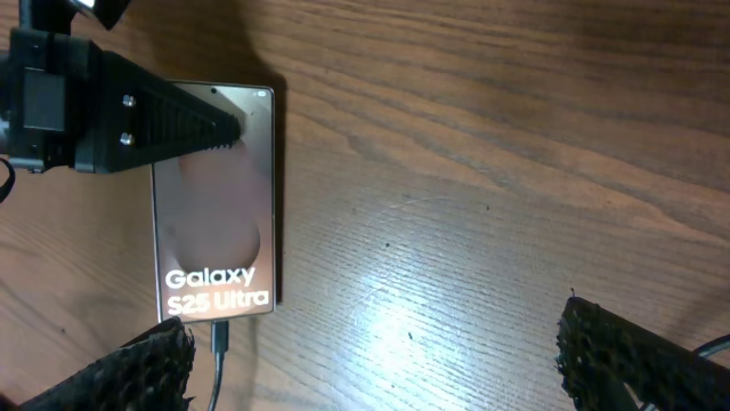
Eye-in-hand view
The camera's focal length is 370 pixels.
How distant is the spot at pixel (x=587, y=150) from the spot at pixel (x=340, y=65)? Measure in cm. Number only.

15.7

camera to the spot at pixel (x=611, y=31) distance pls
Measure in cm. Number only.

18.9

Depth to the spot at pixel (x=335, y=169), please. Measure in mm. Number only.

253

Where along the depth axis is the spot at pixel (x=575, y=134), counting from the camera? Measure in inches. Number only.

7.8

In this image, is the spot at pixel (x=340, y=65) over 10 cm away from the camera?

yep

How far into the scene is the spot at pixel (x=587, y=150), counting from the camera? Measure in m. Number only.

0.198

